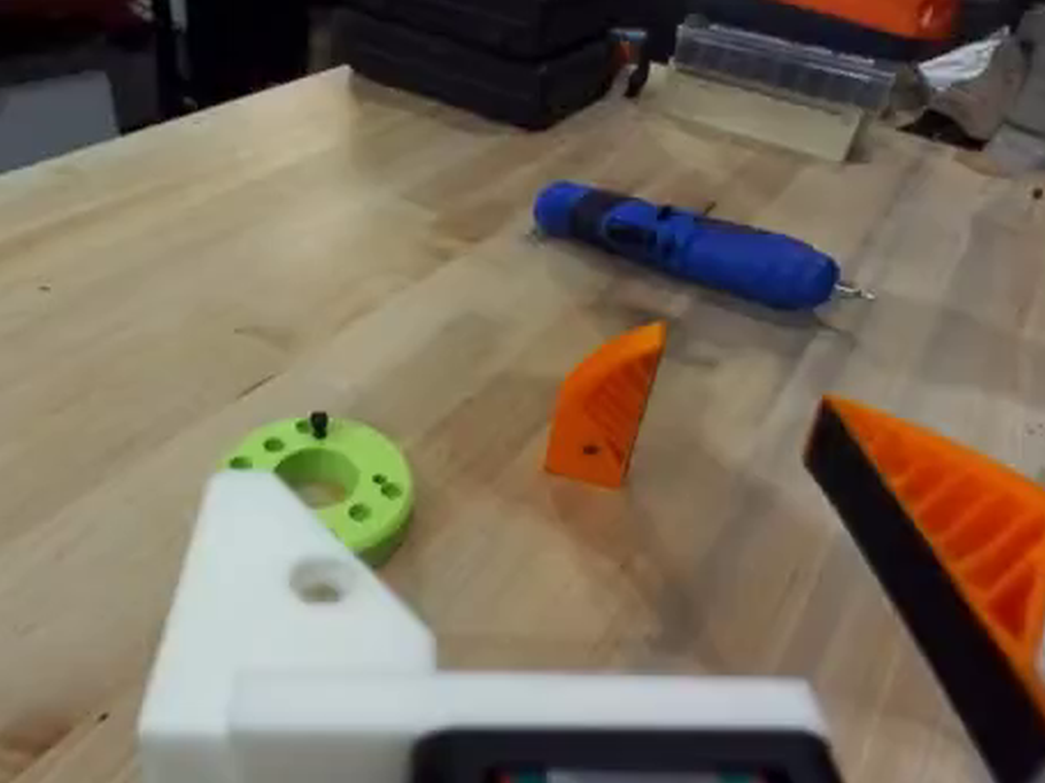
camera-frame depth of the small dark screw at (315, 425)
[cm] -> 39.1 centimeters.
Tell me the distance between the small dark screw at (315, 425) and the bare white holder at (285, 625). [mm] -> 291 millimeters.
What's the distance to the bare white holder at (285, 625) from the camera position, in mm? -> 102 millimeters.
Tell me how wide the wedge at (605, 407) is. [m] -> 0.039 meters.
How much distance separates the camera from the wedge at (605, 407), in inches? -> 15.2 inches.
